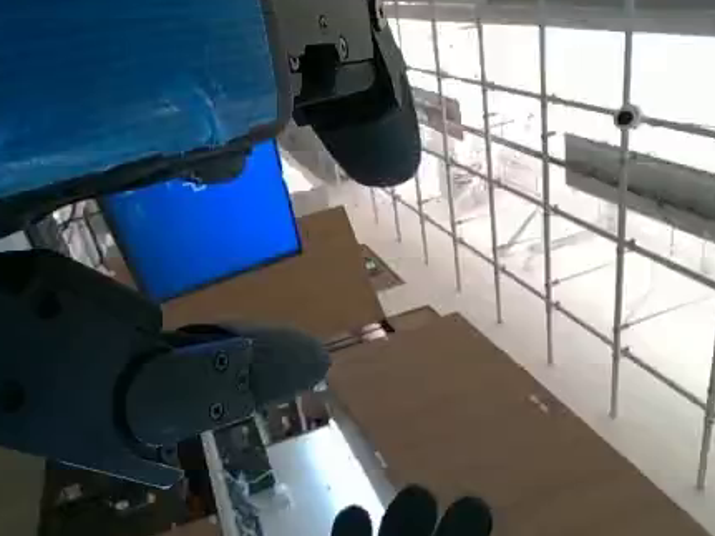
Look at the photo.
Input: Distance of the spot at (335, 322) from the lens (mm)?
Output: 3573mm.
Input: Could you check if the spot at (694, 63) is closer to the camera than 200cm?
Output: no
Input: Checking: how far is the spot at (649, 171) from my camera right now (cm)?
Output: 318.6cm or so.
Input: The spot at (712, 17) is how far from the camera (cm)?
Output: The depth is 260.4cm.
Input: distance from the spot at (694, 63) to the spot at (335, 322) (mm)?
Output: roughly 2005mm
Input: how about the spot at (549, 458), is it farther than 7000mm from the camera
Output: no
